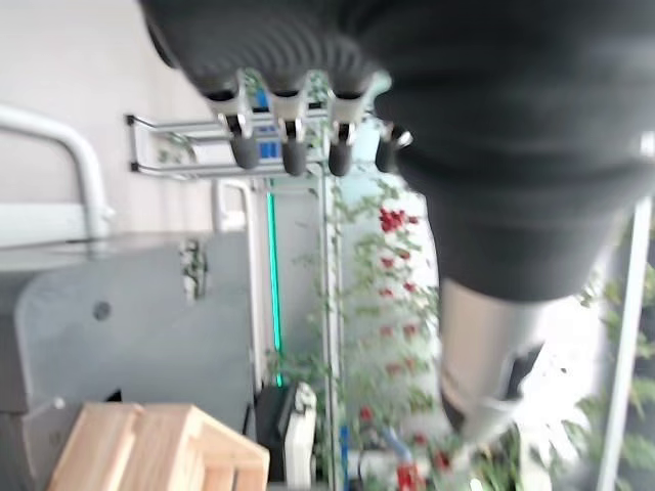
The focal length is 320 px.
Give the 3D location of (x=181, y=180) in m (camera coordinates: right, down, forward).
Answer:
(-0.570, -0.309, 1.218)

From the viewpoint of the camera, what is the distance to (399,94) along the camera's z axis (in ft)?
0.22

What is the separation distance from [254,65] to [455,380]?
0.367ft

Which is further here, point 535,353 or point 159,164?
point 159,164

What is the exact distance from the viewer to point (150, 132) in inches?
40.82

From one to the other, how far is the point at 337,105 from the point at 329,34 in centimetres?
7.6

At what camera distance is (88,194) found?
77.8 centimetres

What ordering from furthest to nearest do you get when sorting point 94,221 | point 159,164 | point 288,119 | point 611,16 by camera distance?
point 159,164 → point 94,221 → point 288,119 → point 611,16

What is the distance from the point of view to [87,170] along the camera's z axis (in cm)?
77.4

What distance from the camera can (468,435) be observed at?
0.372ft

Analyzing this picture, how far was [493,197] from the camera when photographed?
0.06 meters

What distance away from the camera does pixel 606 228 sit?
0.219 feet

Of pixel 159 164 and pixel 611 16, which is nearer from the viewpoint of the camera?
pixel 611 16

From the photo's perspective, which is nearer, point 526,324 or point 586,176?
point 586,176

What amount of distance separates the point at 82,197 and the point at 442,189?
3.118 feet

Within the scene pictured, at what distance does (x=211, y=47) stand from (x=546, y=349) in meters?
0.12

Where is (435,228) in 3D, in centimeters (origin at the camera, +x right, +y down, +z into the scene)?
(2.6, -0.9, 8.2)

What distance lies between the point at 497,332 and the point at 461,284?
16mm

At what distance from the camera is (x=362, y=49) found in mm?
70

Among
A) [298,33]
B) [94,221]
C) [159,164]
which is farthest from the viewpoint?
[159,164]

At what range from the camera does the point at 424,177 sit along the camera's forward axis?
0.07 meters

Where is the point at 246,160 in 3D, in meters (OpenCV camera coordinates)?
(-0.048, -0.056, 0.176)

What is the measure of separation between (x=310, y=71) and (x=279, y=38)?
0.070 feet
